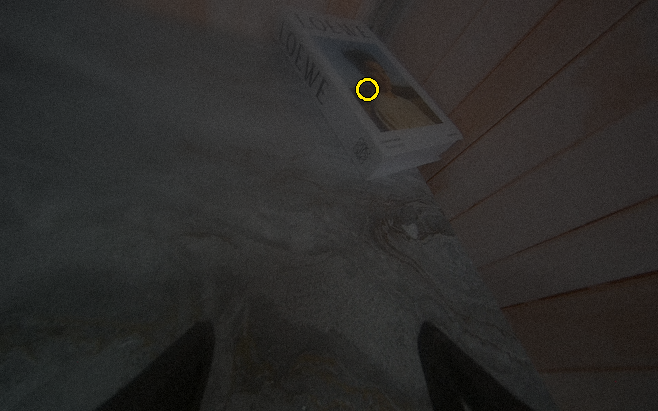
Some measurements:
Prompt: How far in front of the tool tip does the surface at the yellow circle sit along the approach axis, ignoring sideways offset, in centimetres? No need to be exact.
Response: 26

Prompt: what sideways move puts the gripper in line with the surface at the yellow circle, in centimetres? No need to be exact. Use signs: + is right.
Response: 6

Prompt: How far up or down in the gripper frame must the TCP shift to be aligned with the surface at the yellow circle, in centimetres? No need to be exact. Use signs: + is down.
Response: -8

